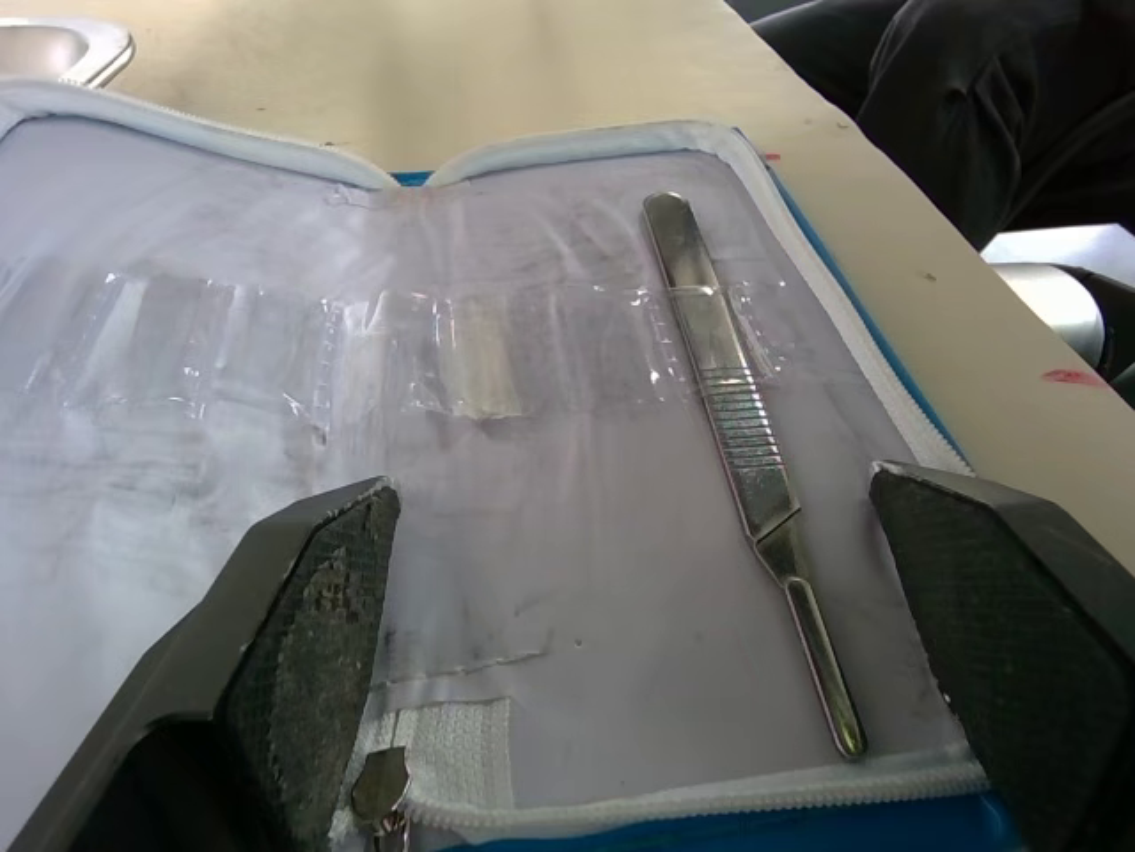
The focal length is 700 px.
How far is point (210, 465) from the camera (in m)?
0.106
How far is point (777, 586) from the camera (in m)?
0.095
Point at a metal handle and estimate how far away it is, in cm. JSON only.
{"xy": [829, 682], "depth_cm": 8.5}
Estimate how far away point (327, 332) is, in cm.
12.8
